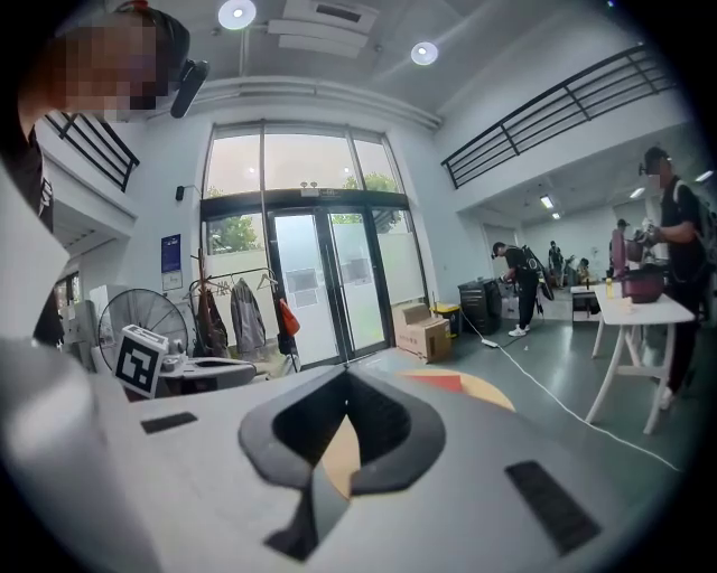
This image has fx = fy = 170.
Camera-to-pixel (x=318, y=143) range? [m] 2.49m
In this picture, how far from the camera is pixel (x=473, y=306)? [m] 2.34m
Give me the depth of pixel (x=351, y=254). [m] 2.54m
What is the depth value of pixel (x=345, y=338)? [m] 2.42m
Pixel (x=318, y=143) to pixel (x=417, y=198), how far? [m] 2.04m
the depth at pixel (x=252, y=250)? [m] 2.07m
